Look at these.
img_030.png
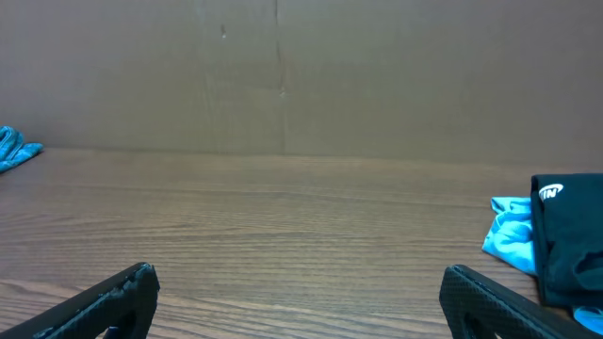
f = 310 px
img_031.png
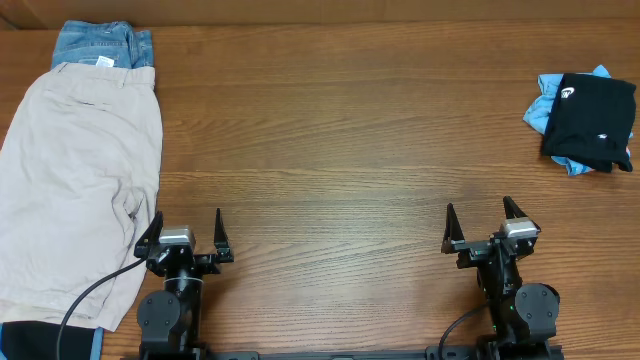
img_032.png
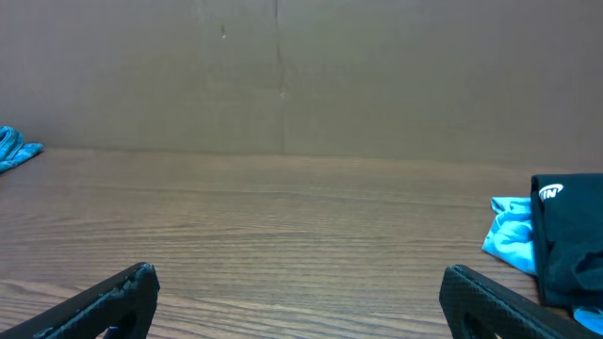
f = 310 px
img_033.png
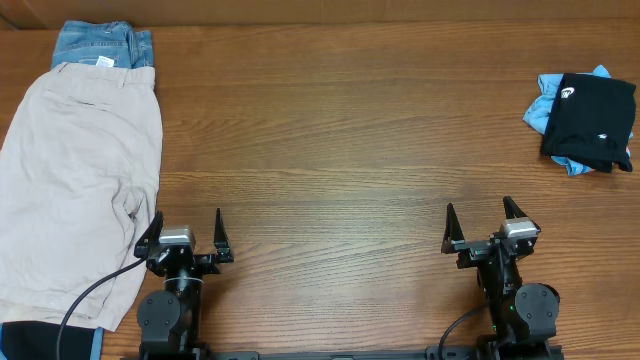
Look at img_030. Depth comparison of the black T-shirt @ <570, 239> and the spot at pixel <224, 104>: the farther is the spot at pixel <224, 104>.
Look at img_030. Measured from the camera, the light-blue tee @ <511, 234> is 36.1 cm away.
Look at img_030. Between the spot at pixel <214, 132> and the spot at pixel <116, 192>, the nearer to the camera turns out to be the spot at pixel <116, 192>.
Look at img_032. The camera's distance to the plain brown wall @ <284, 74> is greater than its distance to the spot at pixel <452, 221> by 15.1 cm.
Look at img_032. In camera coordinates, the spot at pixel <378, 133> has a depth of 59.9 cm.
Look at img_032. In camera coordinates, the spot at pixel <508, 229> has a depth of 36.6 cm.
